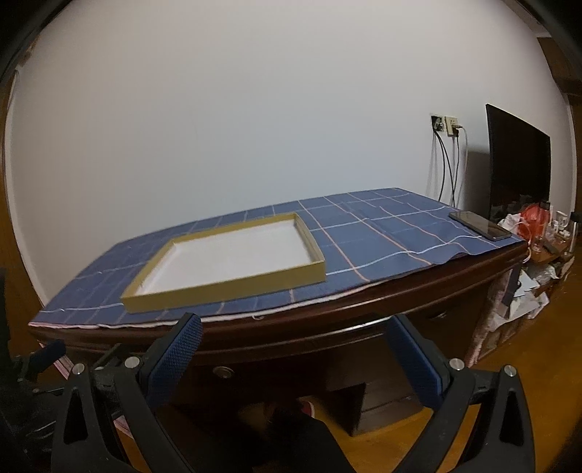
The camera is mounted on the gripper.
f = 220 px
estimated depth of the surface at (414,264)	28 centimetres
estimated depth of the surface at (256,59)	56 centimetres
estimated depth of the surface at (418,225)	40 centimetres
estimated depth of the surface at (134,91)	53 centimetres
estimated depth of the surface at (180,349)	8 centimetres
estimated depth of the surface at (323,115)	68 centimetres
